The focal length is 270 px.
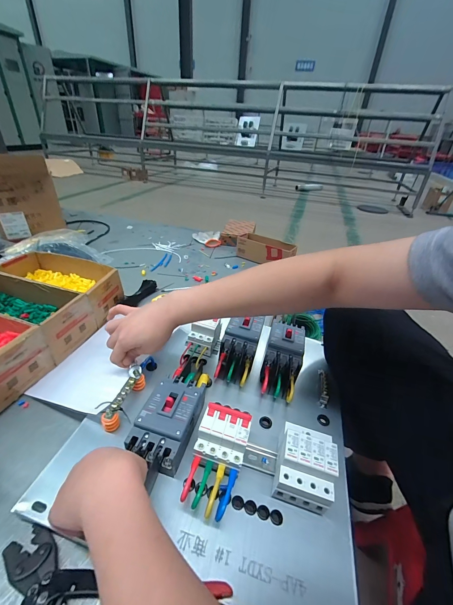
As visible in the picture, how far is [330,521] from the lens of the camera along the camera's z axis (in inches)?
14.23

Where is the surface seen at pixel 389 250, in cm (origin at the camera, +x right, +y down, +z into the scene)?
(21.1, -6.7, 34.9)

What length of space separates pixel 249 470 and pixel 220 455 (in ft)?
0.214

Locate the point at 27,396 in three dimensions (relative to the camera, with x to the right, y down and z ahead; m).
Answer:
(-0.378, 0.179, 0.512)

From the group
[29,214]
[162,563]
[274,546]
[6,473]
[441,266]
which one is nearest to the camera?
[162,563]

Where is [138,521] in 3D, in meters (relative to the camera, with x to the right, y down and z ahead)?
(-0.075, 0.184, 0.227)

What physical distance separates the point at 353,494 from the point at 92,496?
0.660 meters

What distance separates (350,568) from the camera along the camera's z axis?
32.7cm

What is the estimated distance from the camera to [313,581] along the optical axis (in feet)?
1.030

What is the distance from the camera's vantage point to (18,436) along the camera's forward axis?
0.458 metres

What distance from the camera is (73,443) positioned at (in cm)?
42.6

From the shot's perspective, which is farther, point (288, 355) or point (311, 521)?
point (288, 355)

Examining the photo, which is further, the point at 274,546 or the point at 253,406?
the point at 253,406

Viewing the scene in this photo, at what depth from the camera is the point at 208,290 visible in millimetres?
432

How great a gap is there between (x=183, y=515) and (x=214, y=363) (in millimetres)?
279

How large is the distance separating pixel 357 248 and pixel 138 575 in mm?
413

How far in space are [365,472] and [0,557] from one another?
27.87 inches

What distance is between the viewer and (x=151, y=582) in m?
0.188

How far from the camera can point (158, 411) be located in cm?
39.9

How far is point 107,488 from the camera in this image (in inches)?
9.85

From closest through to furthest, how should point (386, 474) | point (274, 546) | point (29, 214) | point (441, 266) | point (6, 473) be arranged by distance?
point (441, 266) → point (274, 546) → point (6, 473) → point (386, 474) → point (29, 214)

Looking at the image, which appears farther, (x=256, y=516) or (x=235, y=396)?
(x=235, y=396)

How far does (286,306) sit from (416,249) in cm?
18.2
